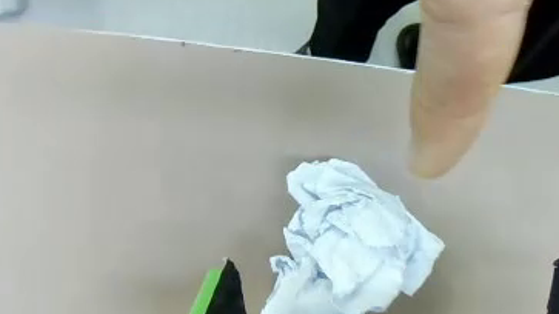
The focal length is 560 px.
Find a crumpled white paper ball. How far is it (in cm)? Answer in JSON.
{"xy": [351, 248], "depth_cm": 15.7}
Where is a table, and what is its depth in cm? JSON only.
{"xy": [50, 153], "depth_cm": 17.6}
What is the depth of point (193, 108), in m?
0.19
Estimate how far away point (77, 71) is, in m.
0.18
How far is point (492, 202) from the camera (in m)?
0.20
